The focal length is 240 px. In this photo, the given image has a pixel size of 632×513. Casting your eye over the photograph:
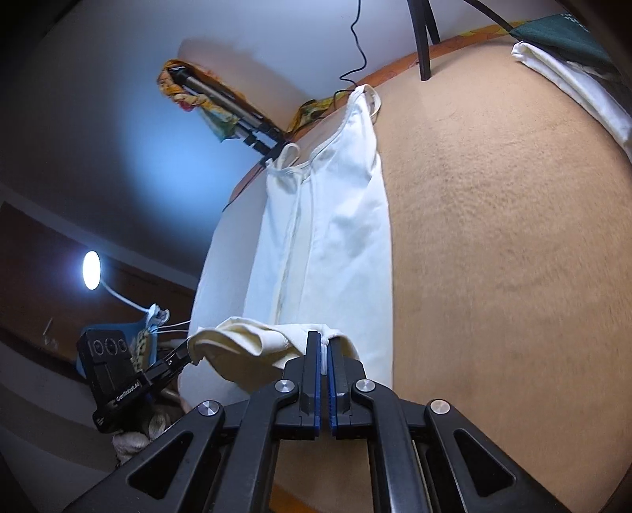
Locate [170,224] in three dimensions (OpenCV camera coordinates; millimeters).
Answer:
(-741, -234, 1041)

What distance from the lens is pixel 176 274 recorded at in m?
1.75

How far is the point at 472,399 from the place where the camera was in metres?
0.10

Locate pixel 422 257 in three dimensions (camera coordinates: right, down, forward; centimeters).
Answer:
(7.8, -1.1, 17.1)

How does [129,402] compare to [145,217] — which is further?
[145,217]

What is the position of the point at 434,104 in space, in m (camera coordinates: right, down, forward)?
(0.130, -0.187, 0.202)

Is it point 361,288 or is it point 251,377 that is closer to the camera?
point 251,377

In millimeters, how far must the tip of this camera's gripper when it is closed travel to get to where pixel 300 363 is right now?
36

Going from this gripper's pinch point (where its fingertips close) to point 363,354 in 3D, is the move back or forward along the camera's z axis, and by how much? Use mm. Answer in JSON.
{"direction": "forward", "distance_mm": 38}

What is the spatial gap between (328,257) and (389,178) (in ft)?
0.32

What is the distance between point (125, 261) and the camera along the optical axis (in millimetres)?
1452

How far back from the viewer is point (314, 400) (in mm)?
73

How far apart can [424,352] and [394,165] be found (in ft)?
0.58

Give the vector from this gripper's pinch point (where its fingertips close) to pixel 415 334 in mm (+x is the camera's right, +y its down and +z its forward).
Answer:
(64, 6, 22)

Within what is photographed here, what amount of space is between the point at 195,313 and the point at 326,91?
23.71 inches

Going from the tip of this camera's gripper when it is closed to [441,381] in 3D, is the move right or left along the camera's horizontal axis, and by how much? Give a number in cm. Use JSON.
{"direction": "right", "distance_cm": 7.3}

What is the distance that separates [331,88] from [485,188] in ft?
1.41

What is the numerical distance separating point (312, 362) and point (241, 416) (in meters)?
0.04

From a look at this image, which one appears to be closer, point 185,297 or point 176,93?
point 176,93

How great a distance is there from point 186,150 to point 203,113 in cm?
23.1

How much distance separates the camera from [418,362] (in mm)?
140

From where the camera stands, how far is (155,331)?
0.76 meters

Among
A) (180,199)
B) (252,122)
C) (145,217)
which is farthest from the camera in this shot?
(145,217)

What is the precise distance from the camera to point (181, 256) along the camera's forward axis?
144.5 centimetres

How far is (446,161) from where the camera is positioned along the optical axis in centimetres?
17.2

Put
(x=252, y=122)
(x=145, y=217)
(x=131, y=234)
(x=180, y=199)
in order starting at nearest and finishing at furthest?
(x=252, y=122), (x=180, y=199), (x=145, y=217), (x=131, y=234)

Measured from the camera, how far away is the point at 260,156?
0.62 meters
